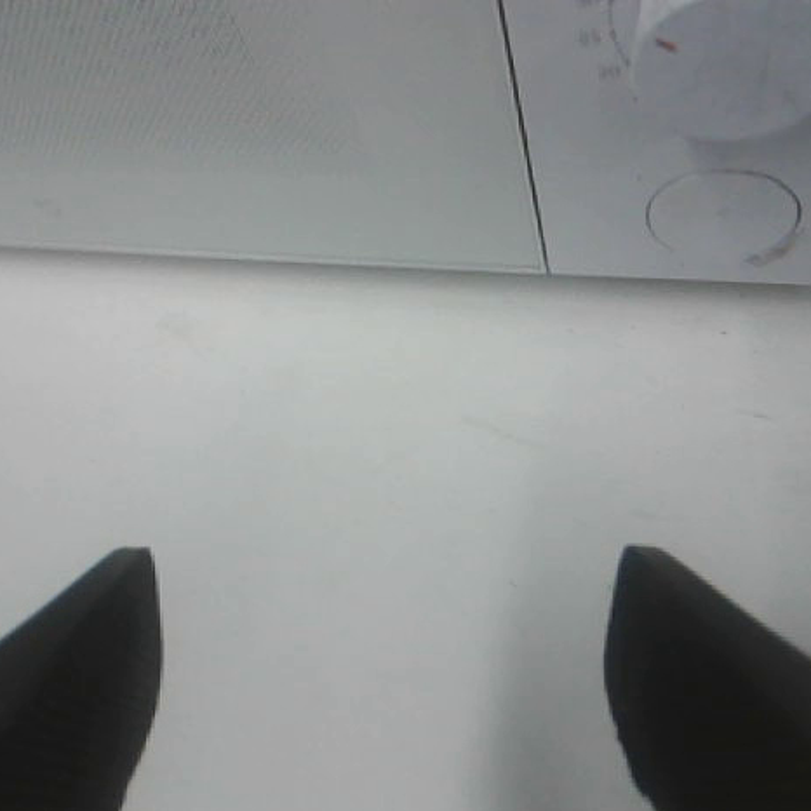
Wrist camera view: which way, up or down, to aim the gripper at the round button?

Up.

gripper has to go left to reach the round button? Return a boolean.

False

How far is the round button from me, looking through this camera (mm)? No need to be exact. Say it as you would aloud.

Two hundred nineteen millimetres.

